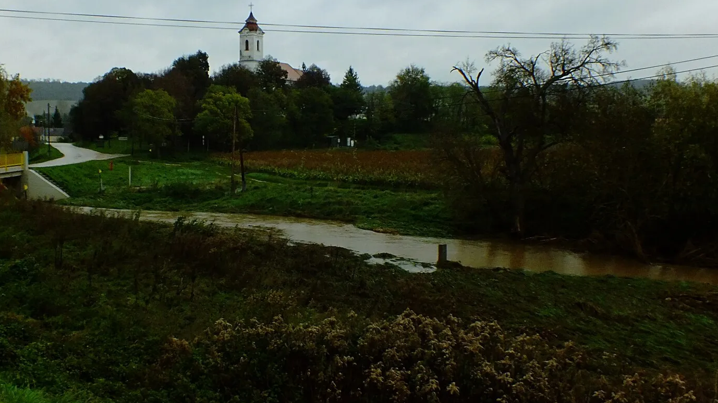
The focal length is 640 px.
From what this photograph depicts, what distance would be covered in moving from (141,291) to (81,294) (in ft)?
4.56

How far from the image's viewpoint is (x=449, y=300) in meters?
15.3

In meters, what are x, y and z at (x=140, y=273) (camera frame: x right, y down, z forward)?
(-5.38, 1.77, 15.41)

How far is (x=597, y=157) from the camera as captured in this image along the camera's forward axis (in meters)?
31.3

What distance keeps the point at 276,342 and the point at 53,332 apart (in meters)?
4.13

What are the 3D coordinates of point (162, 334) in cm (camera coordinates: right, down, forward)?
(-329, 223, 1055)

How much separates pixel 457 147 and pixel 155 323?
25.9m

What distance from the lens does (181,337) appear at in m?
10.3

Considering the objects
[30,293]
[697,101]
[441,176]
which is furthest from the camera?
[441,176]

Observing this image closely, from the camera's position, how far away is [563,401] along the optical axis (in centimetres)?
812

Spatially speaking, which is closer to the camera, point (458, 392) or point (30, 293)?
point (458, 392)

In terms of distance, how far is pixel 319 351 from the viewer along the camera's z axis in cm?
904

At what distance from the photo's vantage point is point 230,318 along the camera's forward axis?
36.7 ft

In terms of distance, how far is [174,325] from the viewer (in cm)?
1114

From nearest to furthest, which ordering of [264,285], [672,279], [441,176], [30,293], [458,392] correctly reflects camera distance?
[458,392]
[30,293]
[264,285]
[672,279]
[441,176]

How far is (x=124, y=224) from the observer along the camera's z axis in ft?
71.9

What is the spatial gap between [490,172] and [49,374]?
2928cm

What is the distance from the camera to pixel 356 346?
9.34m

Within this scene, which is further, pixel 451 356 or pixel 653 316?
pixel 653 316

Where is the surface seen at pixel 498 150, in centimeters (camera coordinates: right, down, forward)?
(748, -279, 3561)

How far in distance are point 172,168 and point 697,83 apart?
45.8 meters

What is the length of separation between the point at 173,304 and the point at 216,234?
9.98 metres

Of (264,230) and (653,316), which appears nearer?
(653,316)
